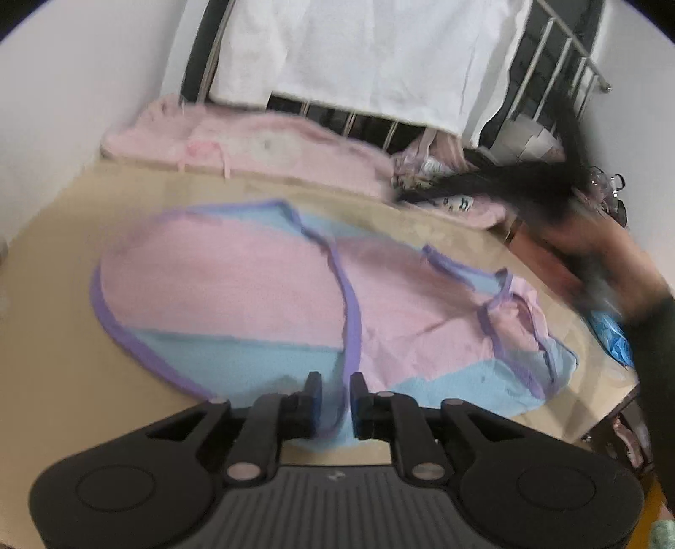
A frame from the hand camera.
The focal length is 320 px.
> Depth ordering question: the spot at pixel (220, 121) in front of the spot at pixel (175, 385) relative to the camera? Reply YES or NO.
NO
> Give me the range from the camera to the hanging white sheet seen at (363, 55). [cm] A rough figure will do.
From where the picture was taken, the hanging white sheet seen at (363, 55) is about 58 centimetres away.
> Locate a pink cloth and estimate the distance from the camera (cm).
(253, 144), 51 centimetres
